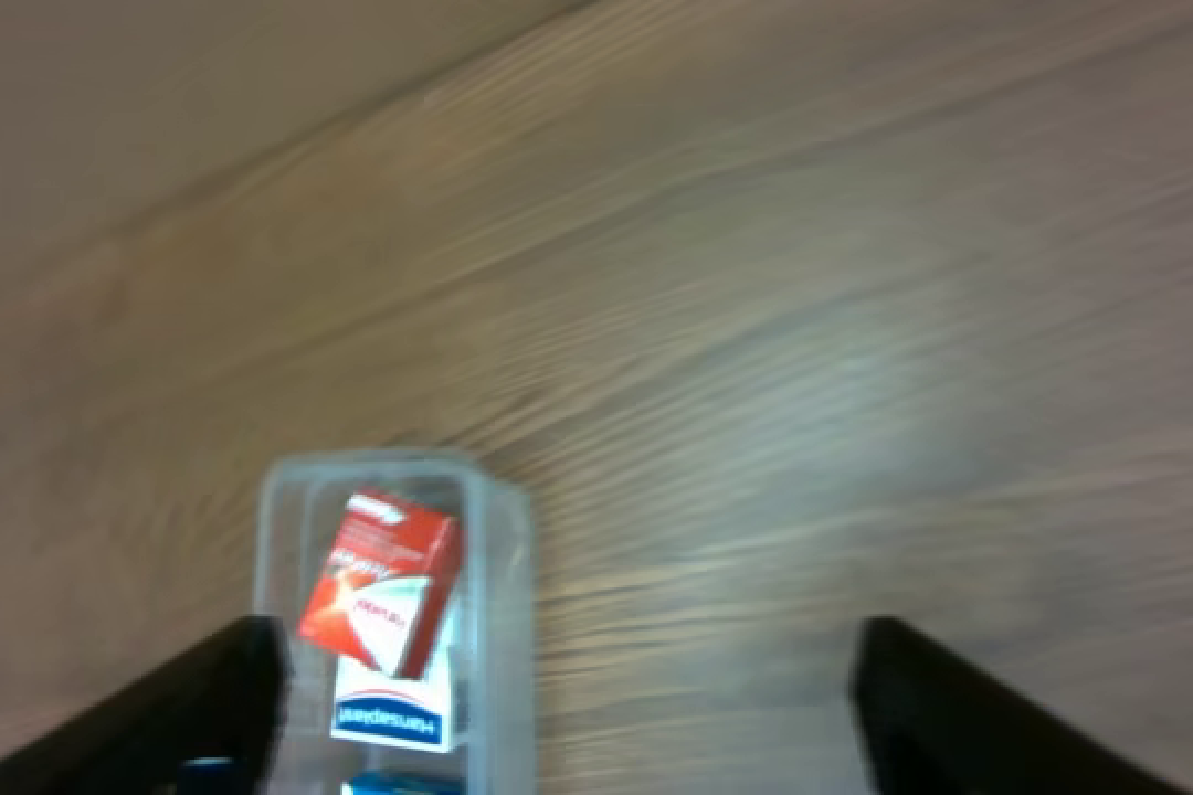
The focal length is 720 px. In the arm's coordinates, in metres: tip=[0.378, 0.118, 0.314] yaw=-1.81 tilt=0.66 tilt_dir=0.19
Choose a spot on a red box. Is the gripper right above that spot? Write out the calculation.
Red box: pixel (383, 579)
Spot straight below the gripper: (742, 547)
Offset right in the image ≈ -0.185 m
Offset up in the image ≈ -0.017 m
Image right, in the arm's axes = (cos(yaw), sin(yaw)) = (cos(-1.81), sin(-1.81)) = (-0.237, -0.972)
Image up, in the arm's axes = (-sin(yaw), cos(yaw)) = (0.972, -0.237)
Move = offset right · image right + offset up · image up = -0.185 · (-0.237, -0.972) + (-0.017) · (0.972, -0.237) = (0.027, 0.184) m
Target = tip + move = (0.378, 0.118) + (0.027, 0.184) = (0.405, 0.302) m
Distance to move = √(0.027² + 0.184²) = 0.186 m
Lined up (within 0.02 m)? 0.186 ≥ 0.02, so no
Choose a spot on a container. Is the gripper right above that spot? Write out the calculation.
Container: pixel (502, 579)
Spot straight below the gripper: (742, 547)
Offset right in the image ≈ -0.128 m
Offset up in the image ≈ -0.018 m
Image right, in the arm's axes = (cos(yaw), sin(yaw)) = (cos(-1.81), sin(-1.81)) = (-0.237, -0.972)
Image up, in the arm's axes = (-sin(yaw), cos(yaw)) = (0.972, -0.237)
Move = offset right · image right + offset up · image up = -0.128 · (-0.237, -0.972) + (-0.018) · (0.972, -0.237) = (0.013, 0.129) m
Target = tip + move = (0.378, 0.118) + (0.013, 0.129) = (0.391, 0.247) m
Distance to move = √(0.013² + 0.129²) = 0.130 m
Lined up (within 0.02 m)? 0.130 ≥ 0.02, so no
